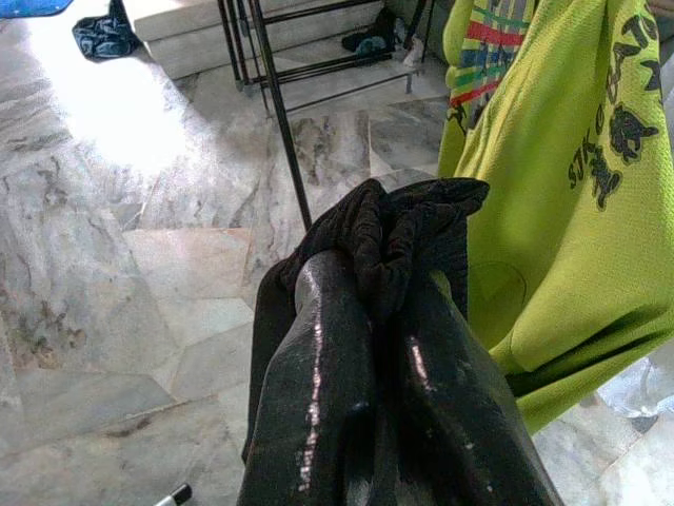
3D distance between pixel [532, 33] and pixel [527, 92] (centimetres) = 5.6
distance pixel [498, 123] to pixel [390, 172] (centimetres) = 87.9
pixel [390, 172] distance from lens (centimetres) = 109.8
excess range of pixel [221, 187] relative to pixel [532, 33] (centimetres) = 85.0
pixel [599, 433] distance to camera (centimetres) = 71.8
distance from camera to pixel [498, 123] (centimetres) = 23.1
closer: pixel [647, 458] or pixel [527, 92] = pixel [527, 92]
